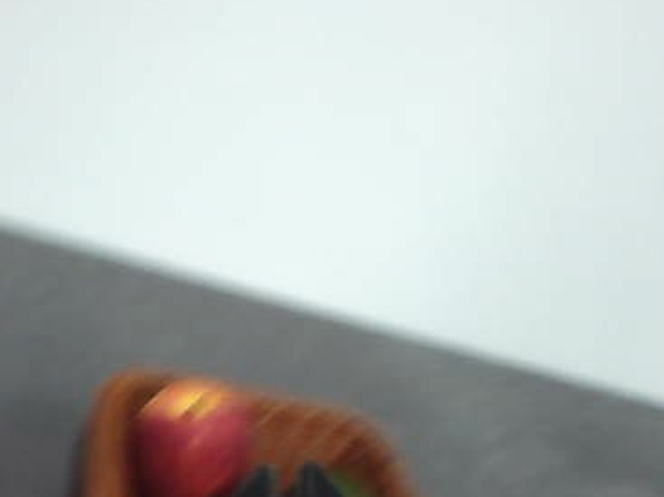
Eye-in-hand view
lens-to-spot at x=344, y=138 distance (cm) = 78.8
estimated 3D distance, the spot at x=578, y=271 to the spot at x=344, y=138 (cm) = 30.9
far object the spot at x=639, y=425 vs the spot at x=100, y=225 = spot at x=639, y=425
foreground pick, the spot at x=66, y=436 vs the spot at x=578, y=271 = spot at x=66, y=436
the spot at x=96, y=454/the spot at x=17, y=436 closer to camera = spot at x=96, y=454
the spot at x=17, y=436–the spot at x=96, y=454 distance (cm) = 11.0
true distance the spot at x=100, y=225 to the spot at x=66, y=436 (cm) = 29.8
